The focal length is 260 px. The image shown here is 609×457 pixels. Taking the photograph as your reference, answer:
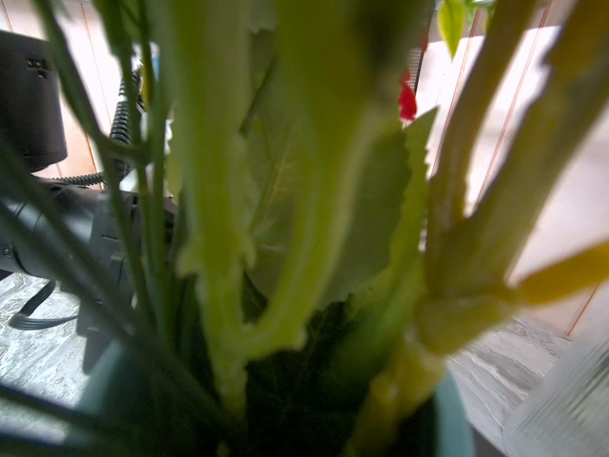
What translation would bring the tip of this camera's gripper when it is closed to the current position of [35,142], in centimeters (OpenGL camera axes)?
(-13.0, 9.2, -2.4)

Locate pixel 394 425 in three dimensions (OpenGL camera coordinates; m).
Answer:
(0.021, -0.045, -0.066)

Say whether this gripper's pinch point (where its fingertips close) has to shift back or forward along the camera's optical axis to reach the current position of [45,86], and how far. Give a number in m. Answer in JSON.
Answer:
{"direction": "forward", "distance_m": 0.023}

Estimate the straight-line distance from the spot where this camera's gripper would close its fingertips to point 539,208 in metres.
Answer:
0.087

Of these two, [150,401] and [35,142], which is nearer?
[150,401]

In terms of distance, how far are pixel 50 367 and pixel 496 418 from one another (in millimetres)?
466

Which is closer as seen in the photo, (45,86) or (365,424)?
(365,424)

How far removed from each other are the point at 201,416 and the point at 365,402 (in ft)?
0.137

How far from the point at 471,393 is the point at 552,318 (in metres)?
0.213

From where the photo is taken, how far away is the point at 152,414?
0.058 metres

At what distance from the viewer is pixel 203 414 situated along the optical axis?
0.061 meters

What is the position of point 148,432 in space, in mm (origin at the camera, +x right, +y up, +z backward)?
(-38, -46, -58)

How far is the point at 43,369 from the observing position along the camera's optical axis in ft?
0.833

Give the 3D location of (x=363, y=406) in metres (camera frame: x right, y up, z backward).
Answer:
(0.015, -0.045, -0.071)

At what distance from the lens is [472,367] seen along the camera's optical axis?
312 millimetres

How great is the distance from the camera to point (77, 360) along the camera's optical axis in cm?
26.6

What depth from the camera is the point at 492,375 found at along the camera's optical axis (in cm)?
30.6

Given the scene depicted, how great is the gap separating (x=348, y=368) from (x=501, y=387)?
314 millimetres

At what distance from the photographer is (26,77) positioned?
0.353 ft

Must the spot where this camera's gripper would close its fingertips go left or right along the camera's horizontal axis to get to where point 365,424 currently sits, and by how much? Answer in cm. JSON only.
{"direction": "right", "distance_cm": 2.9}

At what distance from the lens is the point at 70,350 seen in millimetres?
276

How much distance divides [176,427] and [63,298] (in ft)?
1.444

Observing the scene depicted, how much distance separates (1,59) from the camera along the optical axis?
98 mm
